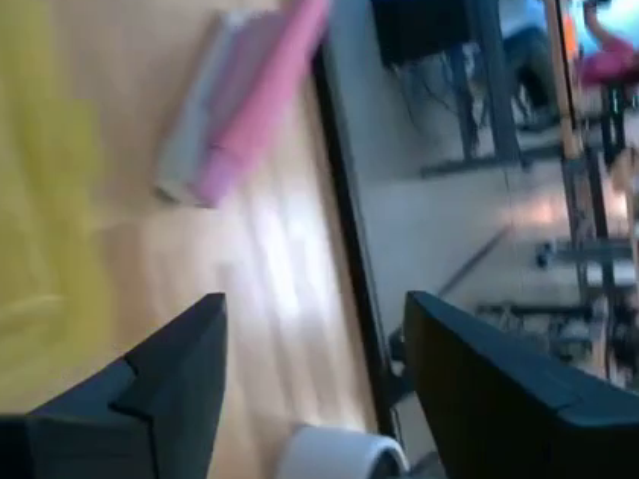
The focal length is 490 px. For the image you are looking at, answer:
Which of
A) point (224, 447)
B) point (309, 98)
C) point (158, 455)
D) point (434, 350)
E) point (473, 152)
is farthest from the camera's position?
point (473, 152)

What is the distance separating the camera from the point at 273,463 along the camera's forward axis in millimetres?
390

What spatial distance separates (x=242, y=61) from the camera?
1.071 feet

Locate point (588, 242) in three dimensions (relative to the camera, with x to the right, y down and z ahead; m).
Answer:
(1.937, 0.020, 3.720)

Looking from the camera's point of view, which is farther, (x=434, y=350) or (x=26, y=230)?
(x=26, y=230)

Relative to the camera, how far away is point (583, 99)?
315.6 cm

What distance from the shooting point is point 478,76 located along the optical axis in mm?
3310

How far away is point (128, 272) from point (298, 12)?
8.15 inches

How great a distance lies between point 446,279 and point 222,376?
3513 mm

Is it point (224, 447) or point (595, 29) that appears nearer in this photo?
point (224, 447)

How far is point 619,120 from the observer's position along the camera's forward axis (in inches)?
124.94

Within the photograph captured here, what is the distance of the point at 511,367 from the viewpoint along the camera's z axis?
0.237 feet

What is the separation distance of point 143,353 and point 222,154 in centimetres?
23.3

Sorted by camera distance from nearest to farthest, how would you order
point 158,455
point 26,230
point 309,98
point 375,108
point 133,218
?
point 158,455, point 26,230, point 133,218, point 309,98, point 375,108

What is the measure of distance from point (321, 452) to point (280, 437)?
3.7cm

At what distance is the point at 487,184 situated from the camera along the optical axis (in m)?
4.269

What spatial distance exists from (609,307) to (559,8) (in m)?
2.123

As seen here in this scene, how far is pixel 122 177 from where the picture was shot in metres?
0.287

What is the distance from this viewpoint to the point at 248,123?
0.988 ft

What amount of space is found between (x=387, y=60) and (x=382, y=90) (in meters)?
0.288

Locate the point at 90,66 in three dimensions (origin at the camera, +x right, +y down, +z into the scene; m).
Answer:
(-0.134, -0.101, 0.272)

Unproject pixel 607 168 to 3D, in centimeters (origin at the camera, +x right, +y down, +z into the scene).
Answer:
(185.8, -46.6, 331.8)

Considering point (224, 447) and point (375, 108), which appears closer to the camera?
point (224, 447)
